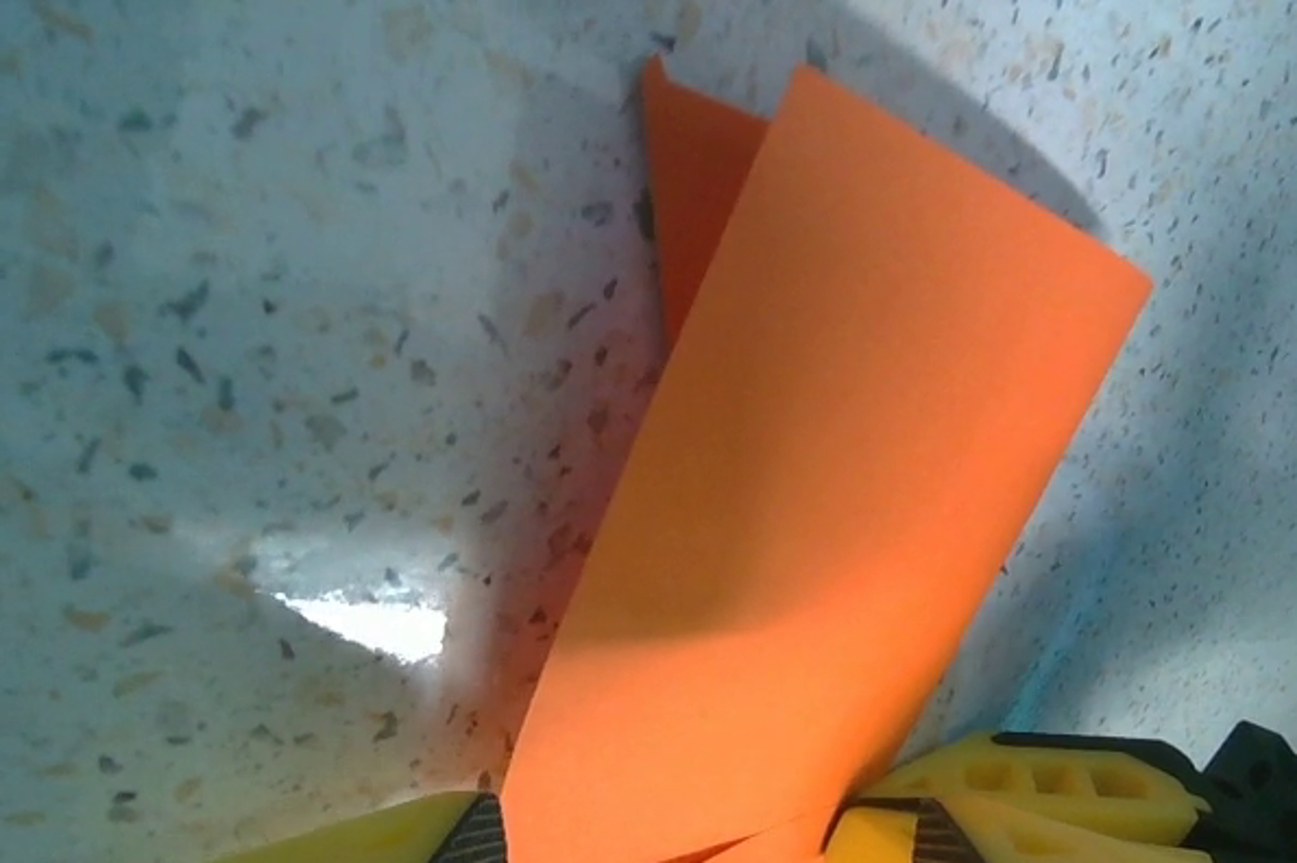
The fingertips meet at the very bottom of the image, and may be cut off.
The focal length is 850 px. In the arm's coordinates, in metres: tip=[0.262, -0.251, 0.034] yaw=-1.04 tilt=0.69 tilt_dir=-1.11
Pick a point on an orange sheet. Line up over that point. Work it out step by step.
Orange sheet: pixel (903, 336)
Spot straight below the gripper: (599, 724)
Gap right in the picture ≈ 0.049 m
Gap up in the picture ≈ 0.042 m
Picture right, in the arm's axes = (cos(yaw), sin(yaw)) = (cos(-1.04), sin(-1.04)) = (0.506, -0.862)
Picture up, in the arm's axes = (-sin(yaw), cos(yaw)) = (0.862, 0.506)
Move = gap right × picture right + gap up × picture up = 0.049 × (0.506, -0.862) + 0.042 × (0.862, 0.506) = (0.061, -0.021) m
New position = tip + move = (0.262, -0.251) + (0.061, -0.021) = (0.323, -0.272) m
Length of the move = √(0.061² + (-0.021)²) = 0.065 m
Lined up before the move (within 0.02 m)? 0.065 ≥ 0.02, so no
